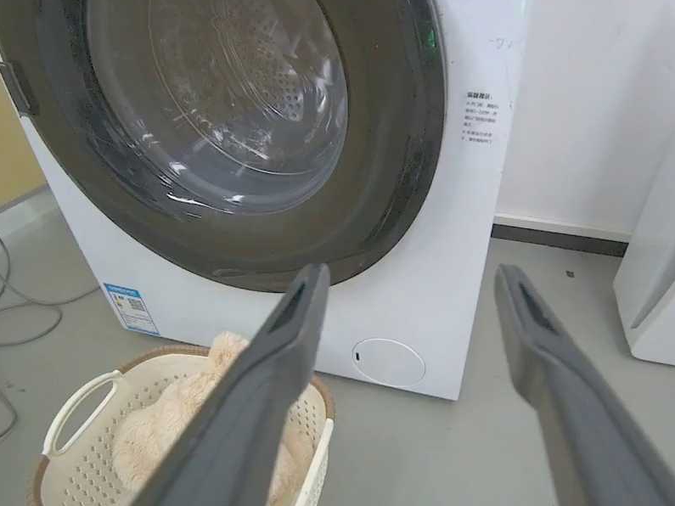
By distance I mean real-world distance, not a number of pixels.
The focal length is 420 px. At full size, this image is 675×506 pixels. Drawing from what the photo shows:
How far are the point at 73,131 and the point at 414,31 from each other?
0.420m

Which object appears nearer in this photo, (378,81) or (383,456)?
(378,81)

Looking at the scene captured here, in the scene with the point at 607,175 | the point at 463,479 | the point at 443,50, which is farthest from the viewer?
the point at 607,175

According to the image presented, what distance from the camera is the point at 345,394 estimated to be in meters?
0.689

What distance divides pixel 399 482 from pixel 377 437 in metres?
0.074

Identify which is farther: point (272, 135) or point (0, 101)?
point (0, 101)

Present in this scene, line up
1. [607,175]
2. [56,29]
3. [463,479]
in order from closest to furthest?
1. [56,29]
2. [463,479]
3. [607,175]

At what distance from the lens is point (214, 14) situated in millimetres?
455

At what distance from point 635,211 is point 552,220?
177 millimetres

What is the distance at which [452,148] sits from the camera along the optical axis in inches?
15.50

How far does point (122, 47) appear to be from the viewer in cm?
50.0

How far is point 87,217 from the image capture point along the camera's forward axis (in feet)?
2.147

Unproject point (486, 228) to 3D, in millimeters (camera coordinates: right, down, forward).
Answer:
(160, -27, 434)

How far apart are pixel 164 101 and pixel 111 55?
6.8 cm

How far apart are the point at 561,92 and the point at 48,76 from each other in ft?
2.650

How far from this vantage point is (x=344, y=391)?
2.269ft

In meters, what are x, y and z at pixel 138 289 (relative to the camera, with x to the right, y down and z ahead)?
(-0.313, 0.059, 0.719)

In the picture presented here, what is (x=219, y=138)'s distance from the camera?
54.6 centimetres

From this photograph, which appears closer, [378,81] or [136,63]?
[378,81]

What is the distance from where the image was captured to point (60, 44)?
0.481 meters

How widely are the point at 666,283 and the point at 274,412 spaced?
75.1 cm

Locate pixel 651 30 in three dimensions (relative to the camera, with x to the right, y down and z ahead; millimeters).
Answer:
(552, -397, 650)

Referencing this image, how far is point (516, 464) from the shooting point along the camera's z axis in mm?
568
